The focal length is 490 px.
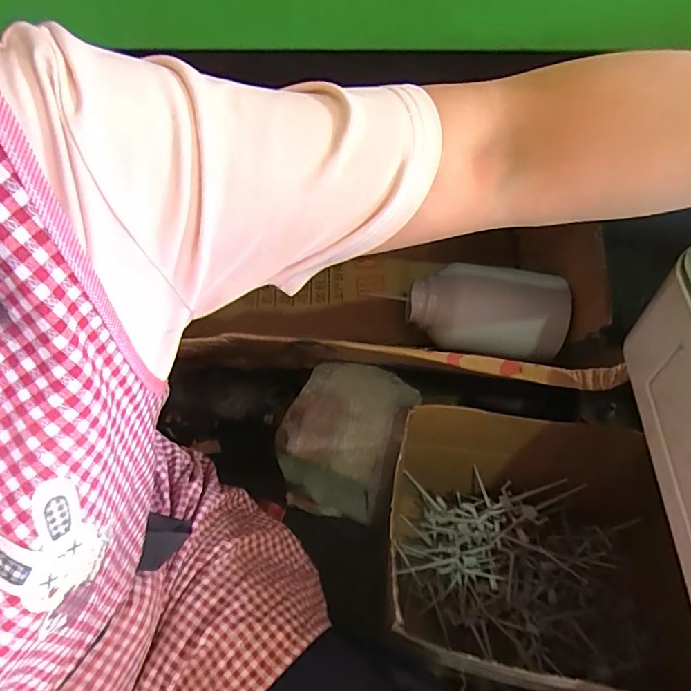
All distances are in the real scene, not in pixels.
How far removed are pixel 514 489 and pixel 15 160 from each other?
78.1 centimetres

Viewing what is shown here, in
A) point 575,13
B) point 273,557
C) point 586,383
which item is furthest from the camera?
point 586,383

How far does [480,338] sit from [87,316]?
58.1 cm

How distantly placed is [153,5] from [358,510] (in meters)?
0.771

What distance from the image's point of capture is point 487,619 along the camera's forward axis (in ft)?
2.312

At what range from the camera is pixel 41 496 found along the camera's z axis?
0.703 ft

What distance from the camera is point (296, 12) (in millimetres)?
357

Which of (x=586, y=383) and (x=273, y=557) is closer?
(x=273, y=557)

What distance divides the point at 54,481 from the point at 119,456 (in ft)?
0.153

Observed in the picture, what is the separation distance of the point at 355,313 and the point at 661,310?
1.599 ft

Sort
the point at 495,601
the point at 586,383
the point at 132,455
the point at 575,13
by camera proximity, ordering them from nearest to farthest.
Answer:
the point at 132,455 < the point at 575,13 < the point at 586,383 < the point at 495,601

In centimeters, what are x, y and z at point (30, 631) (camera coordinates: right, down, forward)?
(-14.8, 13.5, 23.0)

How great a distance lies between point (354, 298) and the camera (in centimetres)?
85.8

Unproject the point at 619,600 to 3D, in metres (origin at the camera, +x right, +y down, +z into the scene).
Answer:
(0.434, 0.404, 0.774)

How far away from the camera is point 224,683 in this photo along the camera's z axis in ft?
1.253

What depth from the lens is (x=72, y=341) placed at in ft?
0.673

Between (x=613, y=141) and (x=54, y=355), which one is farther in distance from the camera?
(x=613, y=141)

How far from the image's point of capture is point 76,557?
239 mm

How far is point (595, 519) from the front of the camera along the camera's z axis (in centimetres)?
79.6

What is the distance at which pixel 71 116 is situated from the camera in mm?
182

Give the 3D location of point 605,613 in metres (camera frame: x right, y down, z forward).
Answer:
(0.408, 0.419, 0.765)

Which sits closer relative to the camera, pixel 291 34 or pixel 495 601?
pixel 291 34

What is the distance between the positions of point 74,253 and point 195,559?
34.6 centimetres
